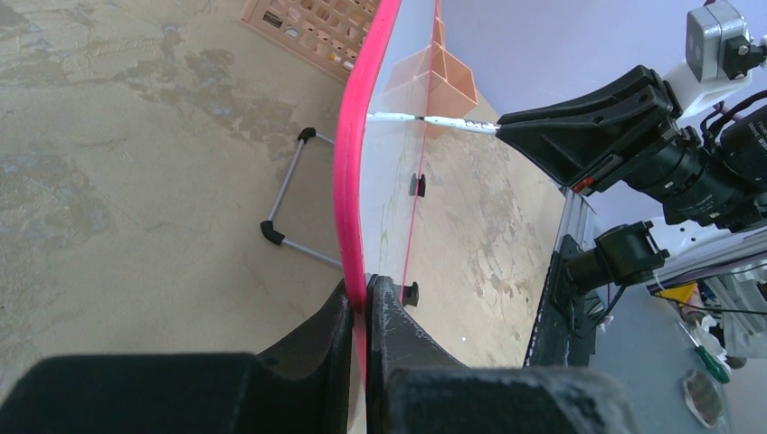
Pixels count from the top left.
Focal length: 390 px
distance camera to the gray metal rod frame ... 355 millimeters.
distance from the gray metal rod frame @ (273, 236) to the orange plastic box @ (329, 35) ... 285 millimeters.
